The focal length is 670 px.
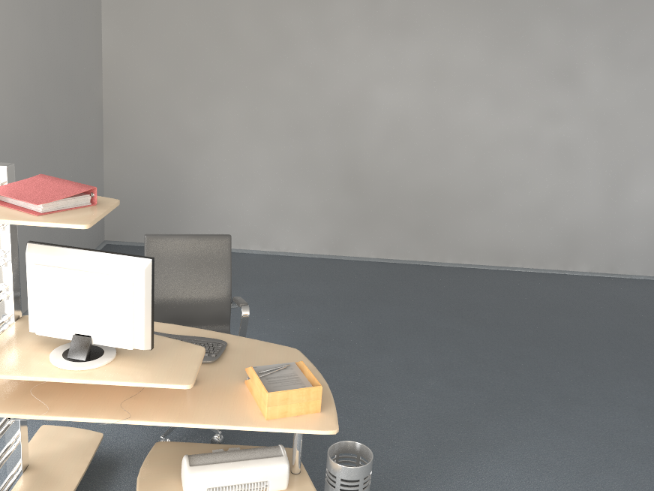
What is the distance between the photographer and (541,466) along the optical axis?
145 inches

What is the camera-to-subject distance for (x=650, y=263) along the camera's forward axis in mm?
7208

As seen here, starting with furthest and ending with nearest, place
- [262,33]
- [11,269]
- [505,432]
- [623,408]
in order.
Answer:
[262,33]
[623,408]
[505,432]
[11,269]

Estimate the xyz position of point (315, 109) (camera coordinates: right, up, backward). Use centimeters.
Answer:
(-12, 137, -668)

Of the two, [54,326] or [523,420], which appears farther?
[523,420]

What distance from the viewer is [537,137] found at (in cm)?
681

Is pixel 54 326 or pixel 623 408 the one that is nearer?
pixel 54 326

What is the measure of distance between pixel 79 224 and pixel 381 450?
2.20 meters

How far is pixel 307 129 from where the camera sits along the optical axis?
22.1ft

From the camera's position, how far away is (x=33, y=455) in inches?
127

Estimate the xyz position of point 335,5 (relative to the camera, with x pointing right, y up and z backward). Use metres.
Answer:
(0.08, 2.32, -6.41)

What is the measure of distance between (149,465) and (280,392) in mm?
857

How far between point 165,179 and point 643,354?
4726 millimetres

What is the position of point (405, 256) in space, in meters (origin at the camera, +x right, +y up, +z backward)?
(0.84, -0.12, -7.14)

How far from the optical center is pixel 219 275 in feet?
12.5

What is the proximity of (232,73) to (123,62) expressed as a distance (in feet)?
3.50

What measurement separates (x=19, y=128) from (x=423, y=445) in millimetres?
3523

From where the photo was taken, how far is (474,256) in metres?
7.15

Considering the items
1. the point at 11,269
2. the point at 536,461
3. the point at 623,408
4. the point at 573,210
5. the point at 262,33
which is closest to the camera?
the point at 11,269

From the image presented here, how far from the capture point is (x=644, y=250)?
7.17m

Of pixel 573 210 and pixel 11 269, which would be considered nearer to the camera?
pixel 11 269

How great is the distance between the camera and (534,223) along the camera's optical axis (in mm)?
7061

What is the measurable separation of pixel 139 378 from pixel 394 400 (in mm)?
2172
